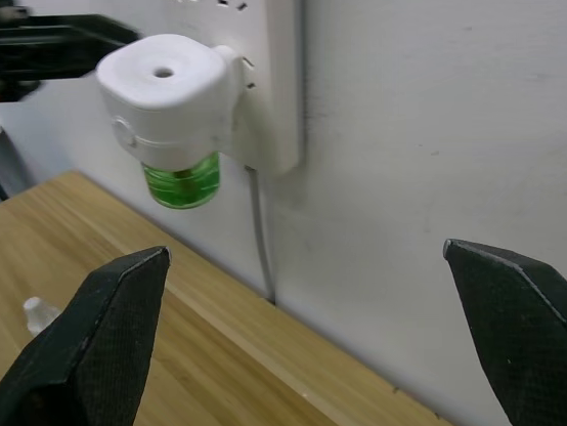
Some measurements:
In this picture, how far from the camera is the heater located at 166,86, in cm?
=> 16.9 cm
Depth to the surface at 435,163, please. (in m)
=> 0.212 m
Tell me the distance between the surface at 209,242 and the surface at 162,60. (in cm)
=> 29.2 cm
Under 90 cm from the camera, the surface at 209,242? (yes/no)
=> Yes
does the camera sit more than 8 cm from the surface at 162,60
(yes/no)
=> Yes
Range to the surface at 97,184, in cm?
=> 60.9 cm
